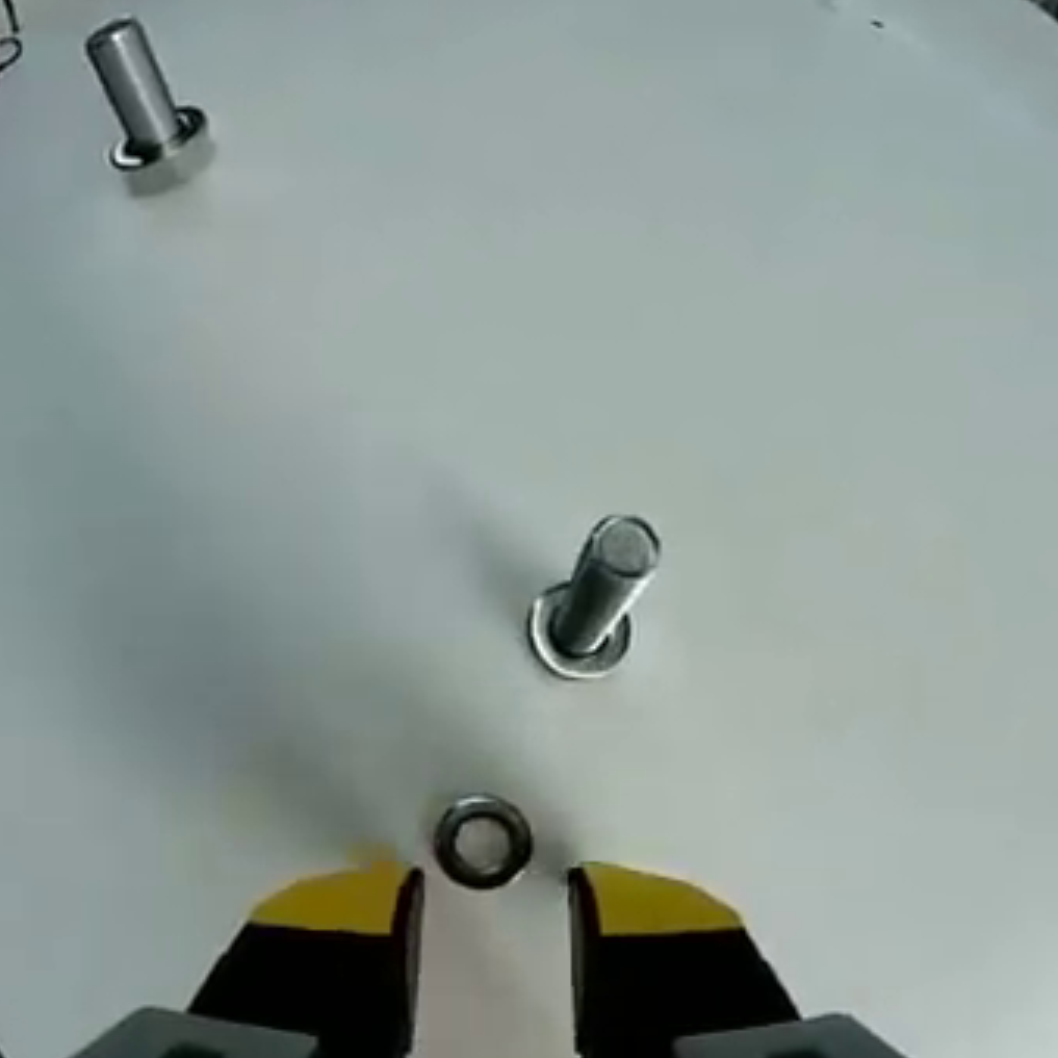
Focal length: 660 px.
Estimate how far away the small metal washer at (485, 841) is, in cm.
12.9
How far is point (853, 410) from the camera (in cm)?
15.0
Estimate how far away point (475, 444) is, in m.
0.150
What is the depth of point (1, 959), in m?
0.118
